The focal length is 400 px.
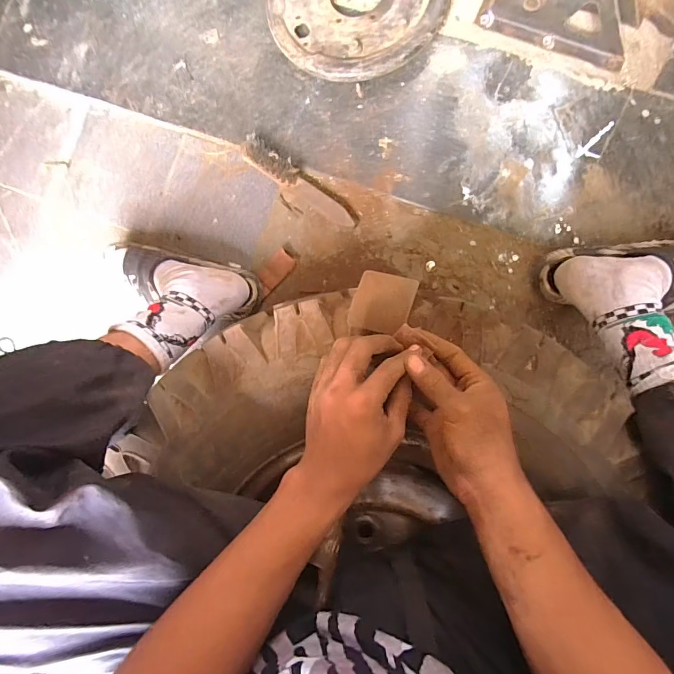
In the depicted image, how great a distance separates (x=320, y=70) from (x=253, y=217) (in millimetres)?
251

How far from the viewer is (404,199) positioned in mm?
659

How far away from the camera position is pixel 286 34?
2.105 feet

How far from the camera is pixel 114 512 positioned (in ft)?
1.094

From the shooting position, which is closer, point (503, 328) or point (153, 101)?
point (503, 328)

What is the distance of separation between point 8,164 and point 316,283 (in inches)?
23.08

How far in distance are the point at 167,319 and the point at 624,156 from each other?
72.7 cm

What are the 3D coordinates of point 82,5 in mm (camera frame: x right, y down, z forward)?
(-432, -563, 678)

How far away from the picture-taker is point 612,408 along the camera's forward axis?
1.474 feet

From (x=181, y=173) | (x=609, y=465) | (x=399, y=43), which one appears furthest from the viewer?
(x=181, y=173)

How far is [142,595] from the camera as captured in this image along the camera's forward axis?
13.31 inches

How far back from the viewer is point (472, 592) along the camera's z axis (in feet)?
1.383

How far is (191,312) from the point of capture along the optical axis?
0.553 metres

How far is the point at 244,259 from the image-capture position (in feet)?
2.256

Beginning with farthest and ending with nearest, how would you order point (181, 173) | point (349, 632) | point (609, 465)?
1. point (181, 173)
2. point (609, 465)
3. point (349, 632)

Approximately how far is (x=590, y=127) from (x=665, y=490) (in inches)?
21.12

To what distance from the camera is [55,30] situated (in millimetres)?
680

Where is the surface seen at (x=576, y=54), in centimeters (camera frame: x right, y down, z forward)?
(37.4, -44.1, 62.3)

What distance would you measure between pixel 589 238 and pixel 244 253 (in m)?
0.558

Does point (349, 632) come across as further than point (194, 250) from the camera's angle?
No

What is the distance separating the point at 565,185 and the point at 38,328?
0.915 m

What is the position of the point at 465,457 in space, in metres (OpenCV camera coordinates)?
(0.103, 0.097, 0.321)

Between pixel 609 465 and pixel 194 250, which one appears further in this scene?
pixel 194 250
